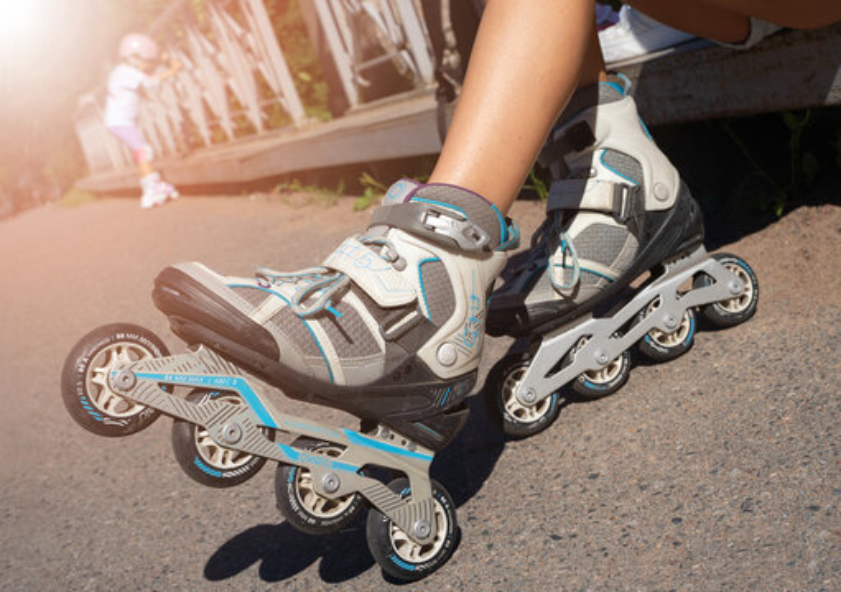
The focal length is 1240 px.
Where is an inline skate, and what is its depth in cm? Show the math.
Location: (326, 357)
Endpoints: (83, 426), (481, 328)
Size in pixels = sqrt((481 - 83)^2 + (426 - 328)^2) = 410 px
Real size ≈ 30.6 cm
Depth = focal length * real size / size in pixels = 1240 * 30.6 / 410 = 92.5 cm
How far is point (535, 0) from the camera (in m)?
0.93
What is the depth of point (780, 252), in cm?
129.3
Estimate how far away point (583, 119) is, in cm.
110.0
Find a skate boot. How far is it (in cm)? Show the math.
Location: (364, 311)
Endpoints: (186, 341), (489, 288)
Size in pixels = sqrt((489 - 186)^2 + (341 - 288)^2) = 308 px
Real size ≈ 23.1 cm
Depth = focal length * real size / size in pixels = 1240 * 23.1 / 308 = 93.0 cm
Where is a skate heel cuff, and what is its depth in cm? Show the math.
Location: (436, 226)
Endpoints: (376, 209), (497, 242)
Size in pixels = sqrt((497 - 376)^2 + (242 - 209)^2) = 125 px
Real size ≈ 9.5 cm
Depth = focal length * real size / size in pixels = 1240 * 9.5 / 125 = 94.2 cm
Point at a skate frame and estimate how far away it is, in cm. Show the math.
Location: (257, 441)
Endpoints: (112, 372), (432, 500)
Size in pixels = sqrt((432 - 112)^2 + (500 - 372)^2) = 345 px
Real size ≈ 25.0 cm
Depth = focal length * real size / size in pixels = 1240 * 25.0 / 345 = 89.9 cm
